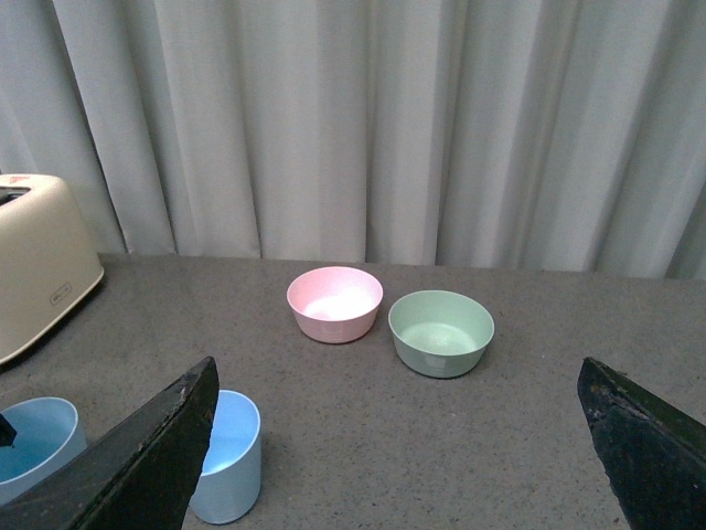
### What distance separates the cream toaster seen at (x=39, y=266) from the camera (inches)? Just the number.
20.6

### What's the camera depth reading for point (x=361, y=192) (inches)? Just the number.
25.9

### What's the distance to point (x=452, y=43) from the camera position (inches)? Just the number.
22.0

### Guess how far point (x=682, y=66) is from the lens. Report lengths in inches. Just the number.
22.1

### Which one is more distant from the lens: point (x=333, y=406) or point (x=301, y=477)?
point (x=333, y=406)

### Depth estimate for point (x=376, y=57), please. Report lengths in inches. Just the number.
22.8

### does point (x=4, y=283) exceed 8in in distance from the camera
Return a boolean.
True

### how far the cream toaster seen at (x=39, y=266) from point (x=376, y=57)
Report lengths in inches. Just the number.
19.6

